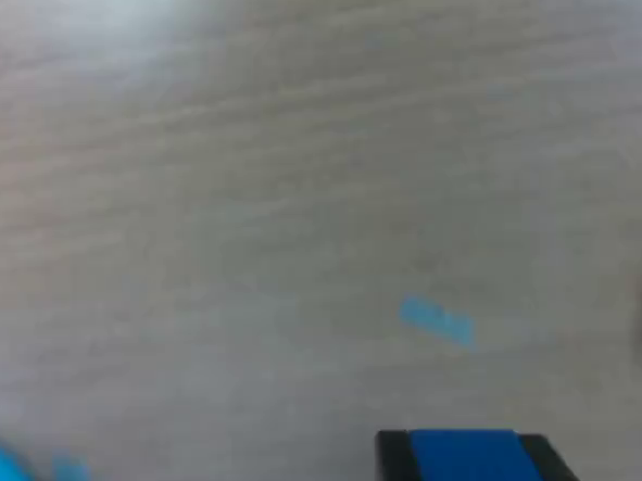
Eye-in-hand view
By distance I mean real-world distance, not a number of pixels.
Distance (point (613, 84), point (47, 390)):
7 in.
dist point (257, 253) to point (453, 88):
3 in.
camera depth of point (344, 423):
8 in.
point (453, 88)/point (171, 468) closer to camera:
Point (453, 88).
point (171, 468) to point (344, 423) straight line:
2 in.
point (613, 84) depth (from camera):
7 in.
